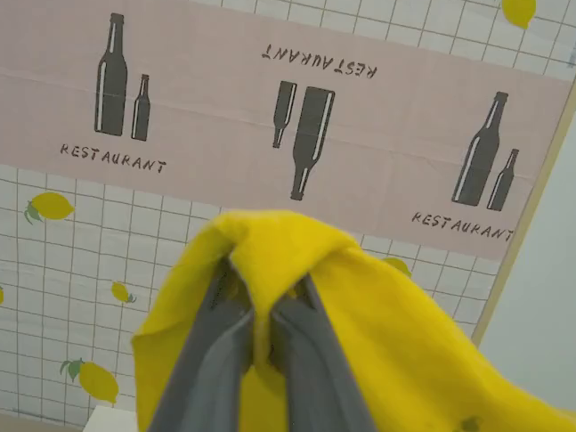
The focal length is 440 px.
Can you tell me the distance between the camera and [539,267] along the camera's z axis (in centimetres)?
98.9

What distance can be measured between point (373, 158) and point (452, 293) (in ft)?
0.93

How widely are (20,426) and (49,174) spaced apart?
0.57 meters

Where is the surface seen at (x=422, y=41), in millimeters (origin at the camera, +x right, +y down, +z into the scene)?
(198, -261, 665)

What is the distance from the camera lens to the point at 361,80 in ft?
2.22

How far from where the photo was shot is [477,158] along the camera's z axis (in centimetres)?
72.7

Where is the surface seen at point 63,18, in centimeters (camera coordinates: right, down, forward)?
(-33.4, -29.6, 61.2)

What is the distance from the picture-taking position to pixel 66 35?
62.0 centimetres

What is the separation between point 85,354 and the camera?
2.638 ft

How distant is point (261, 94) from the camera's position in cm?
67.0

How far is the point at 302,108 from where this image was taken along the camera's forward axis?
681 millimetres

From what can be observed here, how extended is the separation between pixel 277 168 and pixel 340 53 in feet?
0.65

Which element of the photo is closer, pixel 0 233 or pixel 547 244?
pixel 0 233

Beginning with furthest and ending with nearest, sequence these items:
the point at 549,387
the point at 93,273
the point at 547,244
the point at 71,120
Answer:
the point at 549,387
the point at 547,244
the point at 93,273
the point at 71,120

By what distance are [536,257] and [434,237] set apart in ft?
1.19

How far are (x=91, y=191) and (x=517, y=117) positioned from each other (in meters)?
0.69

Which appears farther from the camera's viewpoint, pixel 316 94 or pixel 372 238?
pixel 372 238

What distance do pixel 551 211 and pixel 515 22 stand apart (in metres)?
0.44

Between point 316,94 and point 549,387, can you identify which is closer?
point 316,94

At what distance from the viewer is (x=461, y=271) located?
0.78m

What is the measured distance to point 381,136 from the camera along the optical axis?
70.6 cm

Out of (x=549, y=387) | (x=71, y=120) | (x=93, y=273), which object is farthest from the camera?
(x=549, y=387)

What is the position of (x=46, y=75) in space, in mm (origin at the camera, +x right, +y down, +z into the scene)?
(-373, -219, 635)
